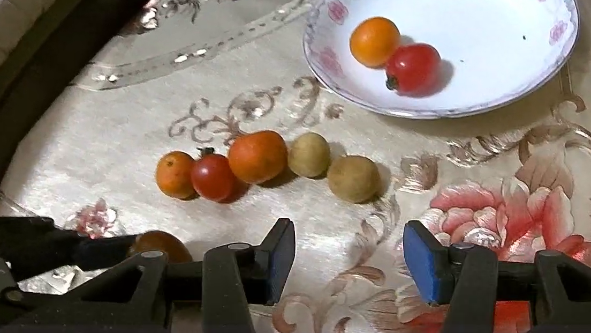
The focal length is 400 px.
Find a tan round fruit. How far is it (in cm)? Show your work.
Pixel: (353, 176)
Endpoints: (327, 179), (380, 179)
Span in the image = 380 - 327 = 53 px
Actual span ~ 2.7 cm
Depth = focal length * actual span / span in the image = 400 * 2.7 / 53 = 20.4 cm
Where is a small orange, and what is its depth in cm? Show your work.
Pixel: (373, 41)
Endpoints: (358, 61), (390, 21)
Span in the image = sqrt((390 - 358)**2 + (61 - 21)**2) = 51 px
Actual span ~ 3.2 cm
Depth = focal length * actual span / span in the image = 400 * 3.2 / 51 = 25.1 cm
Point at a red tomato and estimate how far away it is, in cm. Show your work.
Pixel: (412, 67)
Endpoints: (385, 68), (438, 68)
Span in the image = 438 - 385 = 53 px
Actual span ~ 3.0 cm
Depth = focal length * actual span / span in the image = 400 * 3.0 / 53 = 22.6 cm
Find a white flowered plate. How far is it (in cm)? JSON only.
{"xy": [498, 14], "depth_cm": 25.2}
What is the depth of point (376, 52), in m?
0.241
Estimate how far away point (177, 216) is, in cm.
22.9
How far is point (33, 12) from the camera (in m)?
0.294
